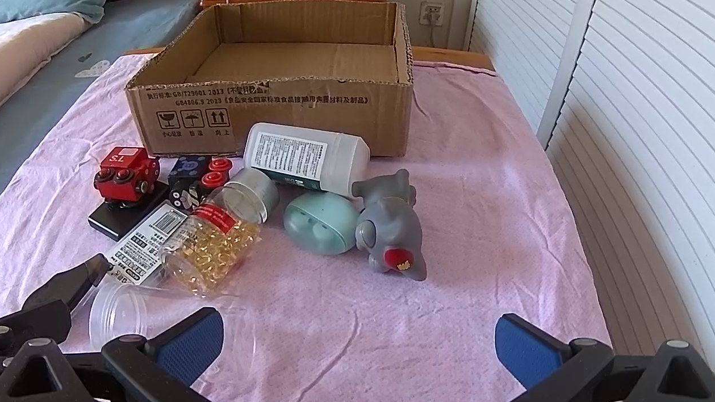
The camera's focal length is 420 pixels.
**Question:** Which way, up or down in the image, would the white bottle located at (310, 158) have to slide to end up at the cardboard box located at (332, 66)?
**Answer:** Up.

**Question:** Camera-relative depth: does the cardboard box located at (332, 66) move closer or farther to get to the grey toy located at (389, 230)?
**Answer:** Closer.

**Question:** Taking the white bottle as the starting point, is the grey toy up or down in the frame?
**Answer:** Down.

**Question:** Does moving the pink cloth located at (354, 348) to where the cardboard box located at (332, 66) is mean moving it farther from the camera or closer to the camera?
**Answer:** Farther.

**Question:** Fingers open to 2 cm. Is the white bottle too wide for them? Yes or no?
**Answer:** Yes.

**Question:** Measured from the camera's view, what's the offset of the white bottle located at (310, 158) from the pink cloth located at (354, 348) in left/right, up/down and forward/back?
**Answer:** Left 3.1 cm / up 12.0 cm / forward 4.4 cm.

